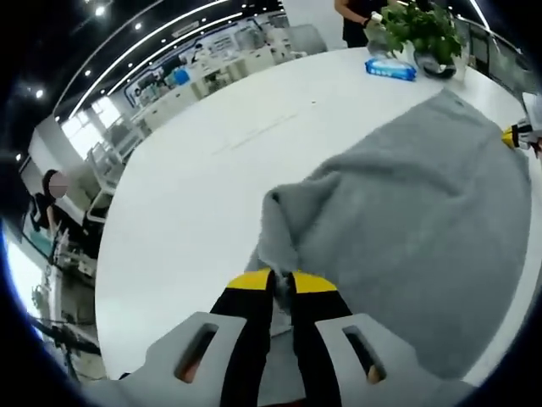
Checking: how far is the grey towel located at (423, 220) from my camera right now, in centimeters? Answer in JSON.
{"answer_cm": 14.5}
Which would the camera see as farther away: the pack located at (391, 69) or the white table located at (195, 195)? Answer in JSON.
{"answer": "pack"}
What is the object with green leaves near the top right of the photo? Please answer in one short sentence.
It is a leafy green plant in a rounded vase.
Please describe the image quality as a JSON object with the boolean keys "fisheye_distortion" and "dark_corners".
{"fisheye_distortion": true, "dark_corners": true}
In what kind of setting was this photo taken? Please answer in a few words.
An indoor office or laboratory space
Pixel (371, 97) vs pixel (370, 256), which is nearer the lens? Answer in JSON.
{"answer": "pixel (370, 256)"}
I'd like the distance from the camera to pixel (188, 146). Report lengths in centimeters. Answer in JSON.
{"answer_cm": 41.8}
